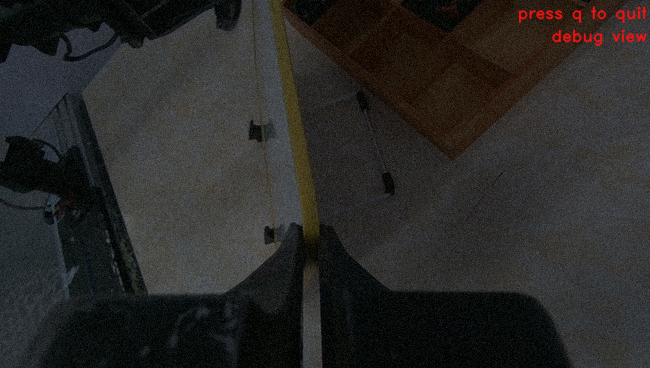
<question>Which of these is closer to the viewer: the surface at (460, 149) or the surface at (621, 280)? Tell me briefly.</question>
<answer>Pretty sure it's the surface at (621, 280).</answer>
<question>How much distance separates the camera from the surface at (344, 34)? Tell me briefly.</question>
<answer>Roughly 47.0 centimetres from the viewpoint.</answer>
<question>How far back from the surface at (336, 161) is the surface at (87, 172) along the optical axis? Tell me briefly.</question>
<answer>That's about 25.6 centimetres.</answer>
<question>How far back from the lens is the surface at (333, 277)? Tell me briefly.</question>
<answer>That's 8.5 centimetres.</answer>
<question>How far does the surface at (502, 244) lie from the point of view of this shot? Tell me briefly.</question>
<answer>Somewhere near 31.4 centimetres.</answer>
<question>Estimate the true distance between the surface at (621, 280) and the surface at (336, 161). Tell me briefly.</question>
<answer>Just about 29.7 centimetres.</answer>
